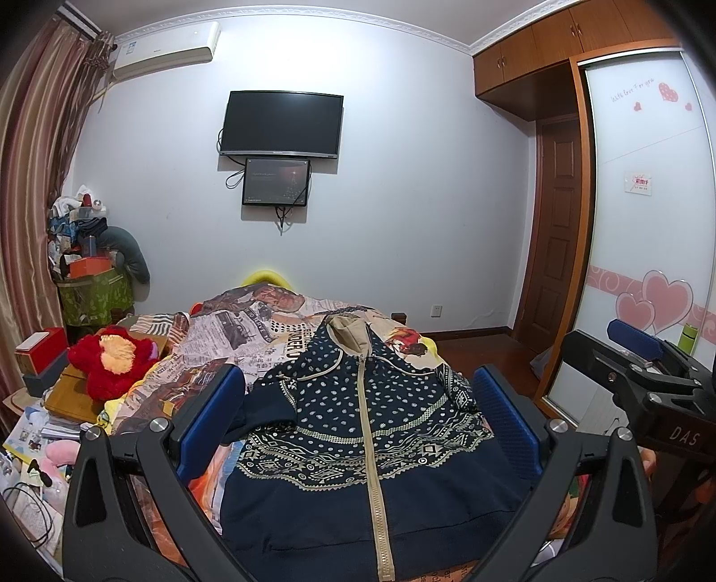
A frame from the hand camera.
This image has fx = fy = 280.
depth to the TV at x=283, y=123 - 141.2 centimeters
Euclidean distance the bed at x=278, y=331 to the TV at x=283, y=123 - 128.1 centimeters
pixel x=180, y=263 → the hooded jacket at x=372, y=430 length - 167.4 centimeters
3D dist pixel x=135, y=239 to pixel x=483, y=448 - 207.9 centimeters
measured depth of the bed at x=278, y=331 - 86.4 centimeters
depth margin pixel x=135, y=239 over the hooded jacket at x=372, y=430 - 94.0 centimeters
